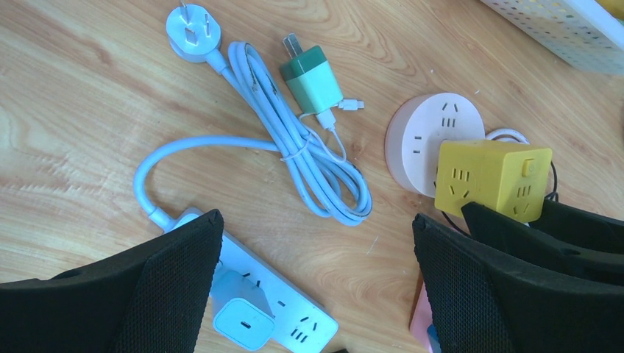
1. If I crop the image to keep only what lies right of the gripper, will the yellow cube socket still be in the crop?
yes
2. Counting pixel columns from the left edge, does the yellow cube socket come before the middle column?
no
